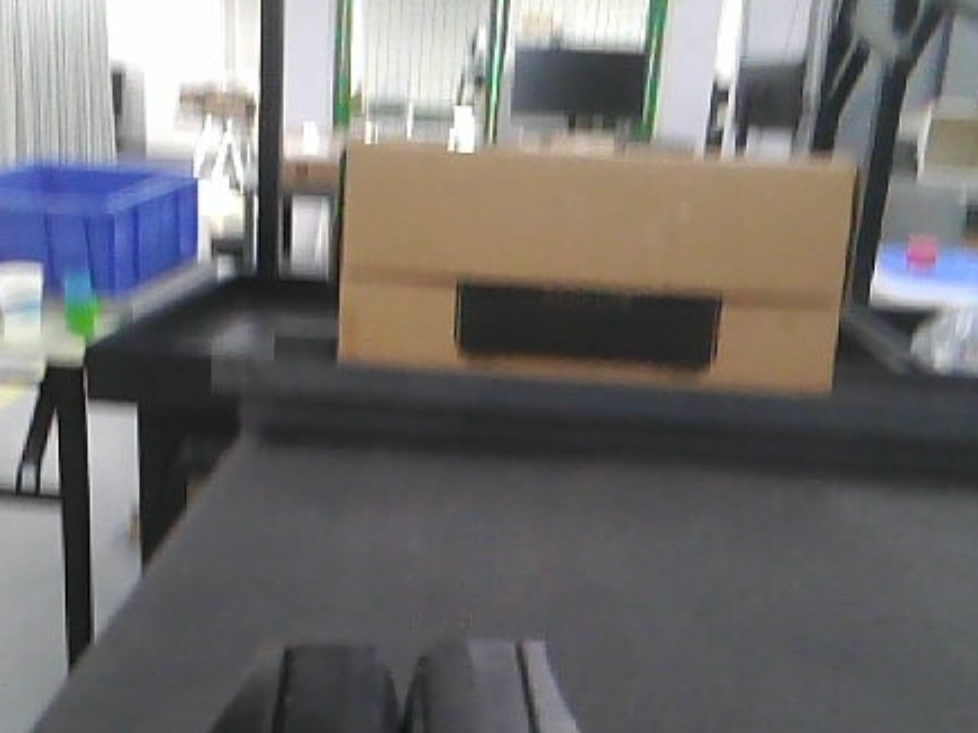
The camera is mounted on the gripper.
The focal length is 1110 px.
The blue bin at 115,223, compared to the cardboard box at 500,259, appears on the left side in the image.
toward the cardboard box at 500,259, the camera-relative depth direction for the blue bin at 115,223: closer
